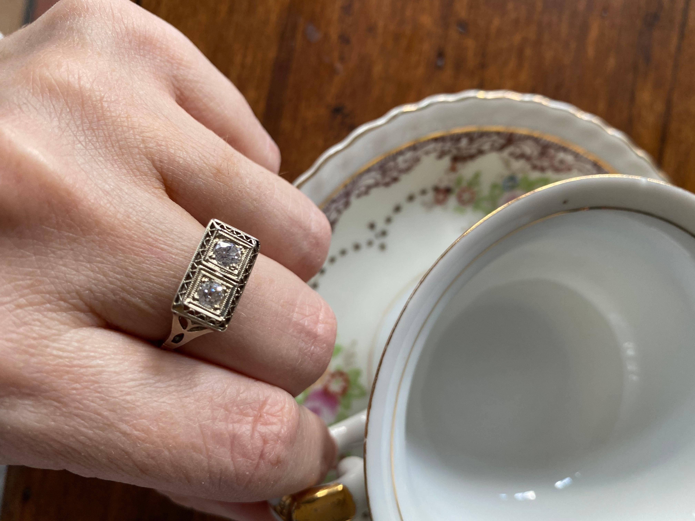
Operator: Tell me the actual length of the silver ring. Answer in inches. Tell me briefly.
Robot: Physically, the silver ring is about 0.9 in in length.
